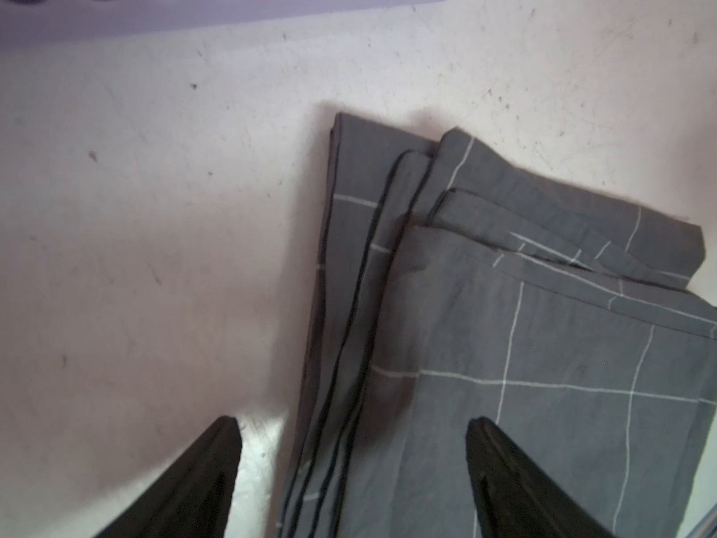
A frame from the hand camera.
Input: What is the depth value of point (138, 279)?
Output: Estimated at 3.7 in.
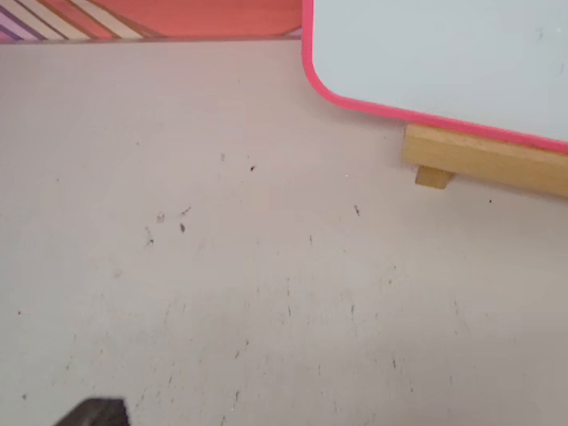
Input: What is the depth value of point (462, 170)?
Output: Estimated at 10.9 in.
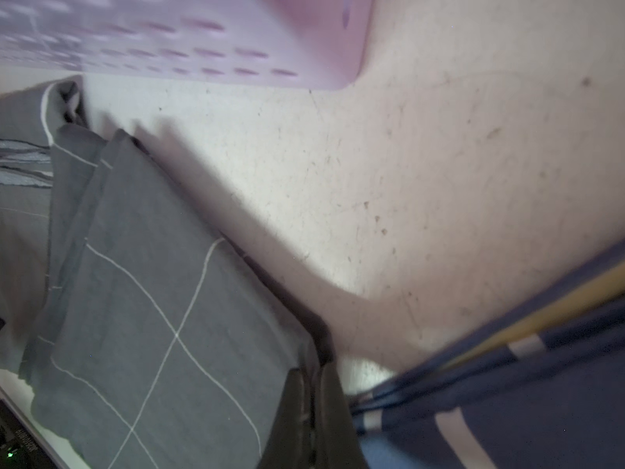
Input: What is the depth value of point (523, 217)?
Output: Estimated at 3.1 in.
